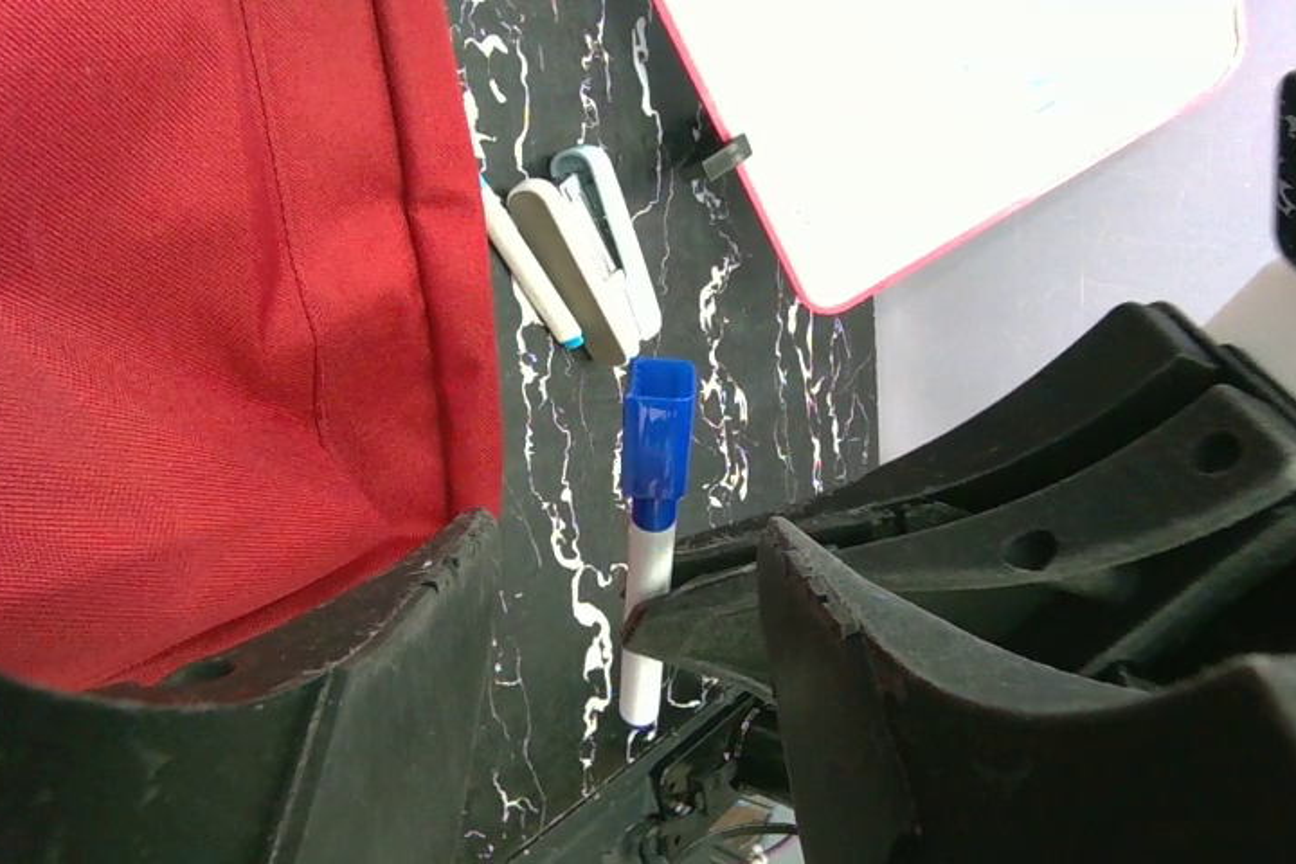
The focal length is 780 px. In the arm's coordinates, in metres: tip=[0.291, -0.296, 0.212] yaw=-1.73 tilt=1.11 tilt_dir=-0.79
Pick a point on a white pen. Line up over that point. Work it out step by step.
White pen: at (528, 270)
Going straight down, the gripper lands at: (325, 483)
Error right in the picture ≈ 0.143 m
Error up in the picture ≈ 0.083 m
Picture right, in the arm's axes = (cos(yaw), sin(yaw)) = (cos(-1.73), sin(-1.73)) = (-0.159, -0.987)
Picture up, in the arm's axes = (-sin(yaw), cos(yaw)) = (0.987, -0.159)
Move = error right × picture right + error up × picture up = 0.143 × (-0.159, -0.987) + 0.083 × (0.987, -0.159) = (0.059, -0.154) m
Target = tip + move = (0.291, -0.296) + (0.059, -0.154) = (0.350, -0.450) m
Length of the move = √(0.059² + (-0.154)²) = 0.165 m
Lined up before the move (within 0.02 m)? 0.165 ≥ 0.02, so no
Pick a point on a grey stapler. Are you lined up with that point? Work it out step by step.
Grey stapler: at (600, 252)
Going straight down, the gripper lands at: (325, 483)
Error right in the picture ≈ 0.176 m
Error up in the picture ≈ 0.094 m
Picture right, in the arm's axes = (cos(yaw), sin(yaw)) = (cos(-1.73), sin(-1.73)) = (-0.159, -0.987)
Picture up, in the arm's axes = (-sin(yaw), cos(yaw)) = (0.987, -0.159)
Move = error right × picture right + error up × picture up = 0.176 × (-0.159, -0.987) + 0.094 × (0.987, -0.159) = (0.065, -0.189) m
Target = tip + move = (0.291, -0.296) + (0.065, -0.189) = (0.356, -0.485) m
Length of the move = √(0.065² + (-0.189)²) = 0.200 m
Lined up (within 0.02 m)? 0.200 ≥ 0.02, so no
